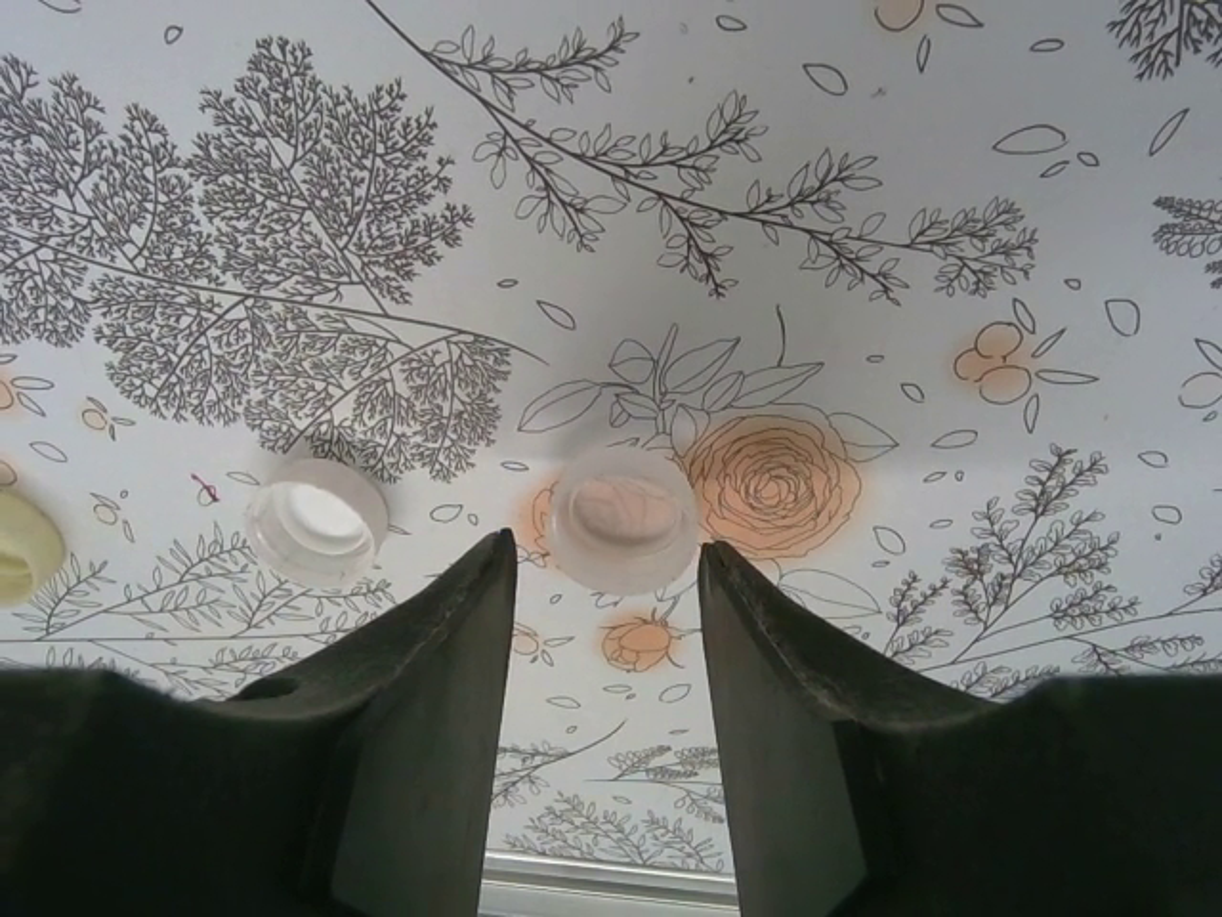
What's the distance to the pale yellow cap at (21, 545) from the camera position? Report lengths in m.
around 0.191 m
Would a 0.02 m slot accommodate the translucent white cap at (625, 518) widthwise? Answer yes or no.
no
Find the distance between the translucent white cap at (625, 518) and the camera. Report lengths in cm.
around 17.3 cm
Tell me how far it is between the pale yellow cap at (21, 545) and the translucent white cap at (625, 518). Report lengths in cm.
around 15.6 cm
